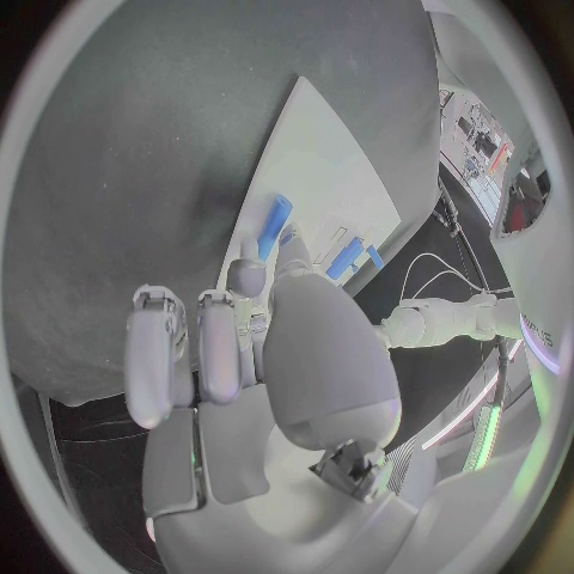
In this photo, does pixel (328,188) lie less than 230 millimetres from the point the shot was taken from?
yes
Give a pixel on the board, and its distance along the optical axis in millimetres.
(323,178), 125 millimetres
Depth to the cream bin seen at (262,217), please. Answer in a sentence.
The camera can't see the cream bin from here.
